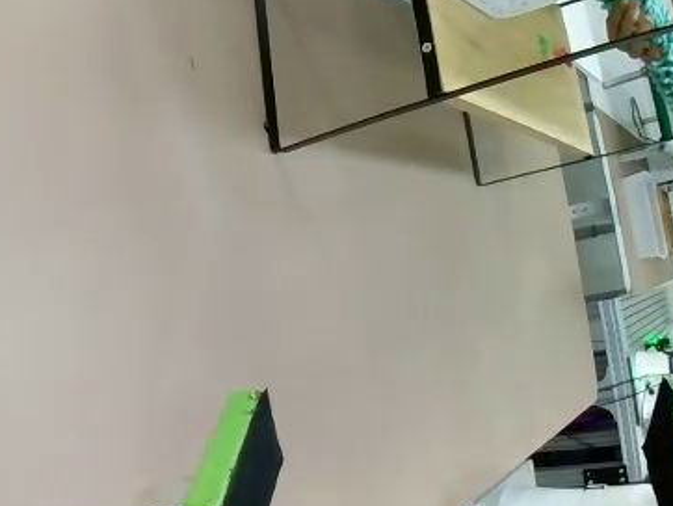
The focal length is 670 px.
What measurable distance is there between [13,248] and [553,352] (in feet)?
2.739

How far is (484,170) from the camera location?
0.887 metres

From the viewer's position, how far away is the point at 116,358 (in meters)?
0.391

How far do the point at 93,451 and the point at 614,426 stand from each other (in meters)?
2.195

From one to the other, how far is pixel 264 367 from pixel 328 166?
202 mm

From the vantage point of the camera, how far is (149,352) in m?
0.413

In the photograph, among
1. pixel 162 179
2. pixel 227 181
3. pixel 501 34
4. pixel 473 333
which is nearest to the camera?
pixel 162 179

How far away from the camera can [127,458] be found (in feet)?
1.254

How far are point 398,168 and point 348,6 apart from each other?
0.181 meters

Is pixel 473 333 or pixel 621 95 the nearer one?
pixel 473 333

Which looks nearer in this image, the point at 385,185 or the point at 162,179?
the point at 162,179

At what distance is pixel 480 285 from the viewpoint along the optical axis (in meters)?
0.817

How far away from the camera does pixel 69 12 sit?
0.398 metres

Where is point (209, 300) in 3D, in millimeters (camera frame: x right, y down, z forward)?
(-89, 33, 462)

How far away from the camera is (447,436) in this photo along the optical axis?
69.1 centimetres

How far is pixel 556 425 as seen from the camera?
95.8 centimetres

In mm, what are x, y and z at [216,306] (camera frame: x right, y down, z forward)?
(-84, 37, 467)

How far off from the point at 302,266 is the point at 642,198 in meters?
1.808

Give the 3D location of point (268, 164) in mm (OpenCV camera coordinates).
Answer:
(-55, -70, 537)

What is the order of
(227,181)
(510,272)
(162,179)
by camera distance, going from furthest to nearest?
(510,272) > (227,181) > (162,179)

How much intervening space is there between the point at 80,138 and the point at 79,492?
211 mm

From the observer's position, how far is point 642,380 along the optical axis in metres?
1.918

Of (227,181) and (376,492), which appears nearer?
(227,181)
